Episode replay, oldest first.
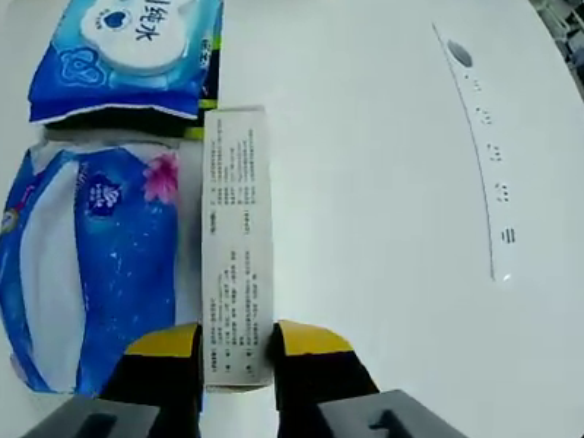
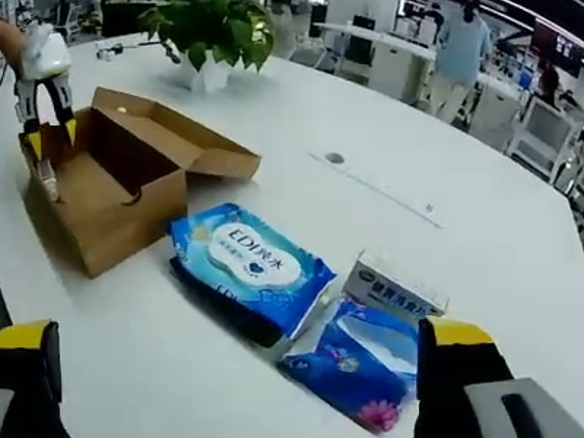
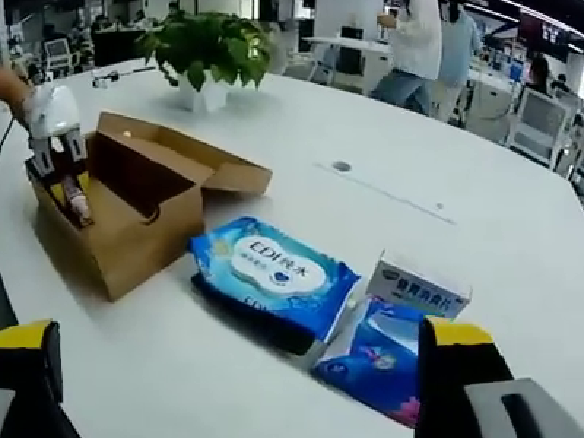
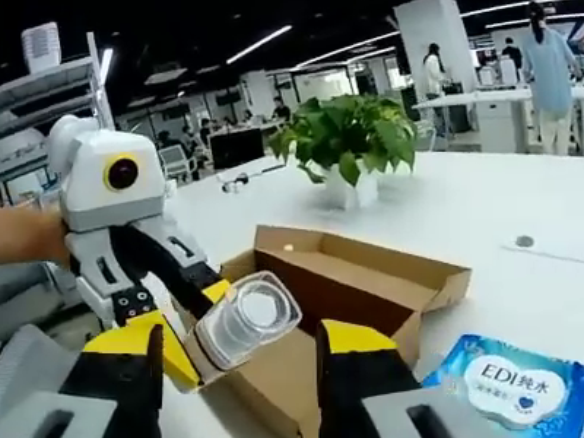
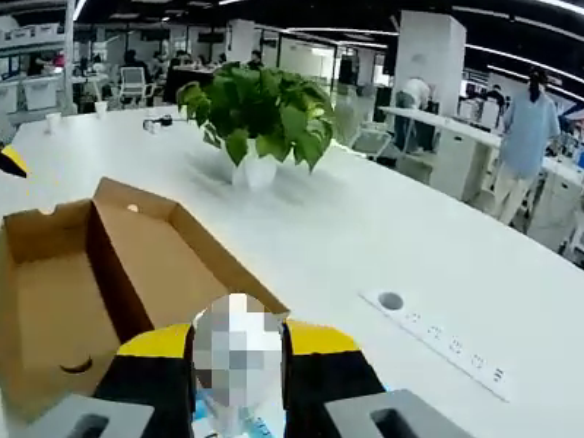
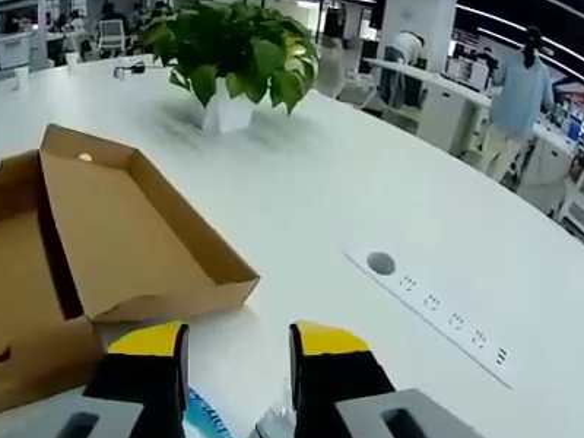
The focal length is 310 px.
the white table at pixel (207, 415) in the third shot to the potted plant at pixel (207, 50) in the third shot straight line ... 754mm
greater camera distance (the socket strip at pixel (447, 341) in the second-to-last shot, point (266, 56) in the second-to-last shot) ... Point (266, 56) in the second-to-last shot
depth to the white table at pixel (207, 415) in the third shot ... 230mm
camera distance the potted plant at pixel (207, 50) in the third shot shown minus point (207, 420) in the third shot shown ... 440mm
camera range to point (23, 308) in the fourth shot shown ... 1194mm
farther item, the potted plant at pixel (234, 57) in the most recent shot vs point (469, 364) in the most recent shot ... The potted plant at pixel (234, 57) in the most recent shot
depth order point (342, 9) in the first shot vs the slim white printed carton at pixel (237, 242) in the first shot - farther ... Point (342, 9) in the first shot
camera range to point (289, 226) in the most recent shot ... 419mm
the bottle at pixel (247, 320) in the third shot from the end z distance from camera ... 112mm
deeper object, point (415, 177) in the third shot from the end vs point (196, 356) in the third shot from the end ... Point (415, 177) in the third shot from the end
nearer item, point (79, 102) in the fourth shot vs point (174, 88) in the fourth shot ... Point (79, 102) in the fourth shot
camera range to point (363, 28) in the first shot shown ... 250mm
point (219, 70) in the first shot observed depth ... 197mm
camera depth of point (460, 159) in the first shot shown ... 247mm
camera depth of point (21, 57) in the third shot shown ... 3158mm
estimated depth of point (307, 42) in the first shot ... 226mm
